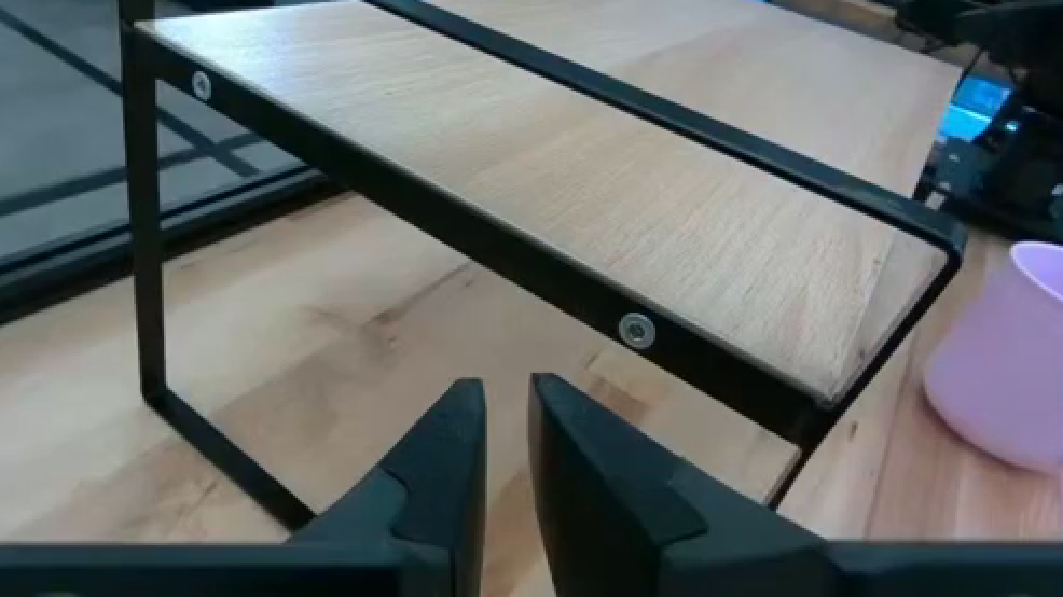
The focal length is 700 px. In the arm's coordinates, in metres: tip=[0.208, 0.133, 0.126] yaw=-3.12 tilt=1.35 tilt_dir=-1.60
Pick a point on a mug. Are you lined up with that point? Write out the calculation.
Mug: pixel (1023, 371)
Going straight down, the gripper lands: below the picture
Gap right in the picture: about 0.296 m
Gap up in the picture: about 0.177 m
Picture right, in the arm's axes = (cos(yaw), sin(yaw)) = (cos(-3.12), sin(-3.12)) = (-1.000, -0.022)
Picture up, in the arm's axes = (-sin(yaw), cos(yaw)) = (0.022, -1.000)
Move = gap right * picture right + gap up * picture up = 0.296 * (-1.000, -0.022) + 0.177 * (0.022, -1.000) = (-0.292, -0.184) m
Goal = tip + move = (0.208, 0.133) + (-0.292, -0.184) = (-0.084, -0.051) m
Length of the move = sqrt((-0.292)^2 + (-0.184)^2) = 0.345 m
Lined up (within 0.02 m)? 0.345 >= 0.02, so no
